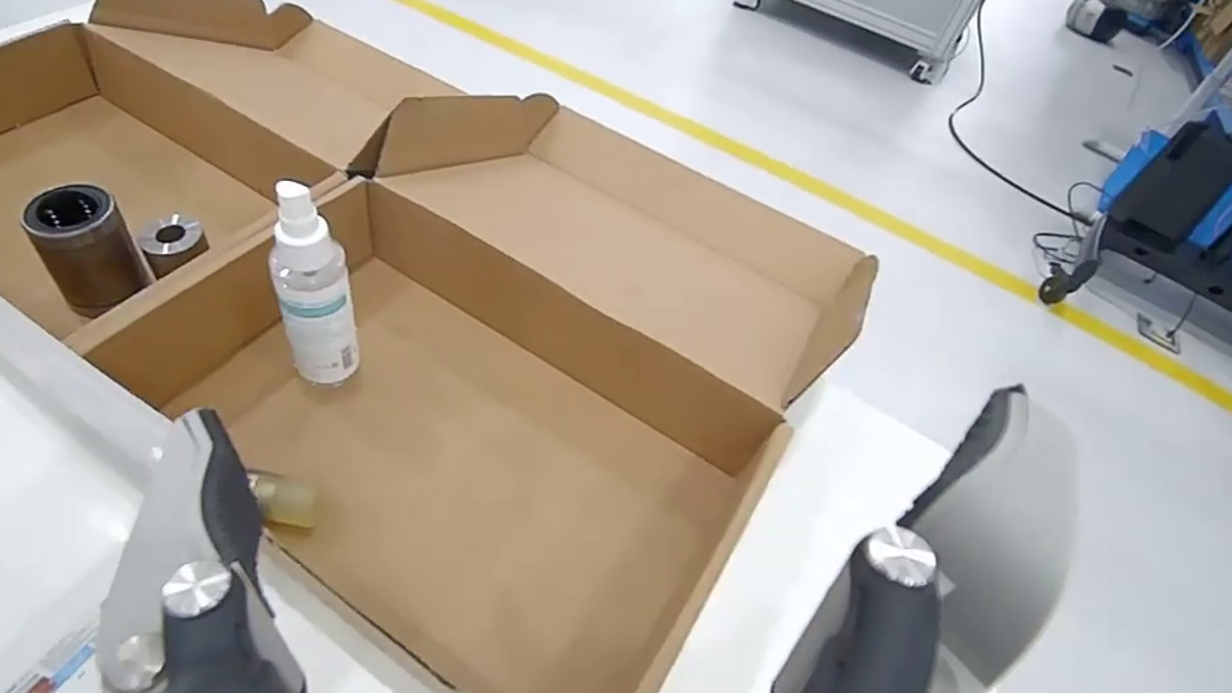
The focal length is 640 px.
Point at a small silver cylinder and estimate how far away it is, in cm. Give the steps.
Pixel: (169, 240)
Endpoints: (143, 257), (201, 225)
Size in pixels = √((201 − 143)² + (257 − 225)²) = 66 px
True size ≈ 3.9 cm
Depth = focal length × true size / size in pixels = 640 × 3.9 / 66 = 37.8 cm
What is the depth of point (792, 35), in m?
2.339
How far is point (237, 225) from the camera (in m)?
0.474
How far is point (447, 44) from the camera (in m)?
1.900
